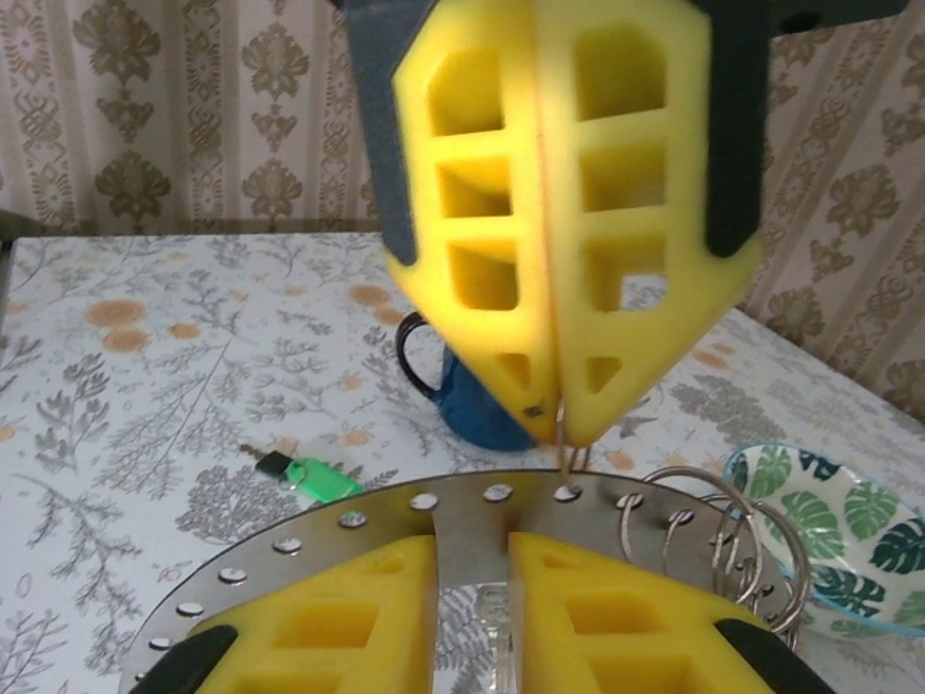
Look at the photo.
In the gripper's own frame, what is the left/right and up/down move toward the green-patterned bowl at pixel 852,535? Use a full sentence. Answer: To line the gripper up with the green-patterned bowl at pixel 852,535 in its own frame, it should move 9.1 inches right and 6.8 inches down.
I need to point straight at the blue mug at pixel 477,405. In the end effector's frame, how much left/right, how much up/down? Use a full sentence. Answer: The alignment correction needed for the blue mug at pixel 477,405 in the gripper's own frame is 0.3 inches right and 4.4 inches down.
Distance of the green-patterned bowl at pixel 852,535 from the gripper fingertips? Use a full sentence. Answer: Measured from the fingertips, the green-patterned bowl at pixel 852,535 is 13.4 inches away.
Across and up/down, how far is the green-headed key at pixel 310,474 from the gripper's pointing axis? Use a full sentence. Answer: The in-plane displacement from the gripper axis to the green-headed key at pixel 310,474 amounts to 3.5 inches left and 5.1 inches down.
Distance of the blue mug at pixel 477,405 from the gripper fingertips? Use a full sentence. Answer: Measured from the fingertips, the blue mug at pixel 477,405 is 10.3 inches away.
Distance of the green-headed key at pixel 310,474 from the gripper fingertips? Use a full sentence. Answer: Measured from the fingertips, the green-headed key at pixel 310,474 is 9.7 inches away.
